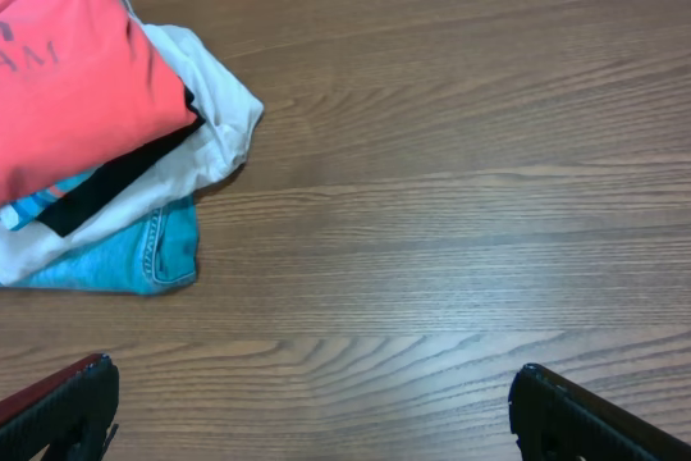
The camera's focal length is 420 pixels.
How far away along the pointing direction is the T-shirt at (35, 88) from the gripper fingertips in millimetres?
272 mm
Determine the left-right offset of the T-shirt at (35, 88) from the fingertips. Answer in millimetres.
Left 224 mm
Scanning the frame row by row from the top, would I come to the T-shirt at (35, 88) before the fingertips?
Yes
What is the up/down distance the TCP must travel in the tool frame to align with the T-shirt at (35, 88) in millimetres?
Up 31 mm
